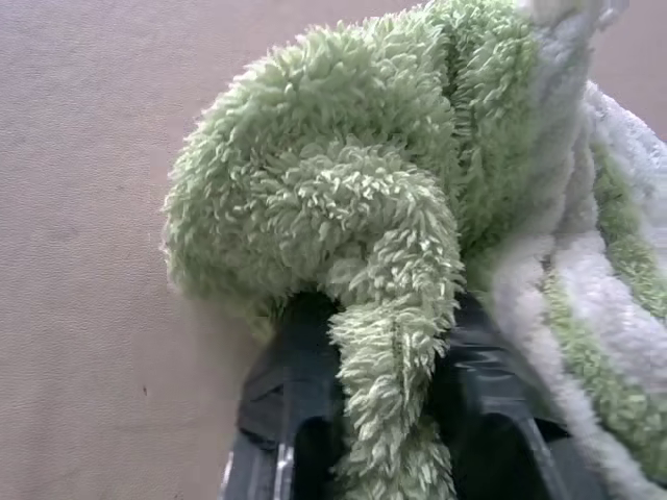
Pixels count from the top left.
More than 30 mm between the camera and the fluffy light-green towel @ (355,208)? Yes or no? Yes
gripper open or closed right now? The black fingers look spread apart, but their tips are hidden, so I can't tell if it's fully open or closed around something.
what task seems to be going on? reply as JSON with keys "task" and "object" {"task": "handling cloth, possibly picking up or folding it", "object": "fluffy green and white towel"}
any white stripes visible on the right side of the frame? Yes, there are white stripes alternating with green on the right.
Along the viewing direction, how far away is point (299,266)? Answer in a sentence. The camera sees point (299,266) at a depth of 71 mm.
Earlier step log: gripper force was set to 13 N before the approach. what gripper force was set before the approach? The gripper force was set to 13 N.
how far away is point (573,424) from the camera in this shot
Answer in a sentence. From where the picture was taken, point (573,424) is about 64 mm away.
